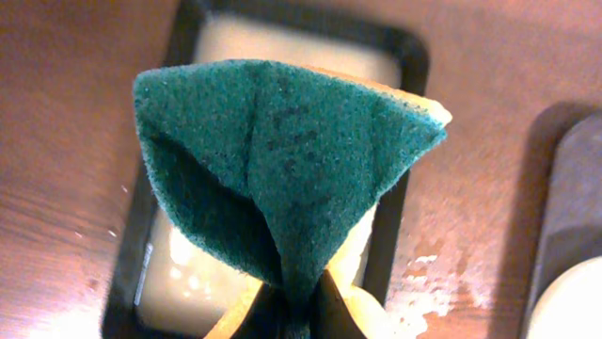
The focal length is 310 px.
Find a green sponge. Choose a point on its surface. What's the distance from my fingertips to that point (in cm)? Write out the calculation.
Where the fingertips would meet: pixel (299, 278), depth ≈ 9.5 cm
Green sponge: pixel (280, 146), depth ≈ 7.5 cm
Forward = object depth - fingertip depth = 7.5 - 9.5 = -2.0 cm
Right of the fingertips ≈ -0.4 cm
Down from the fingertips ≈ -4.0 cm
Total distance = √(forward² + right² + down²) = √((-2.0)² + (-0.4)² + (-4.0)²) = 4.5 cm
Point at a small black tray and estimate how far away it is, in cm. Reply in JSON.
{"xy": [312, 20], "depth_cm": 24.0}
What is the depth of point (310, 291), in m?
0.07
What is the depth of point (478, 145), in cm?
27.0
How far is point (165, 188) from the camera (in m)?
0.07
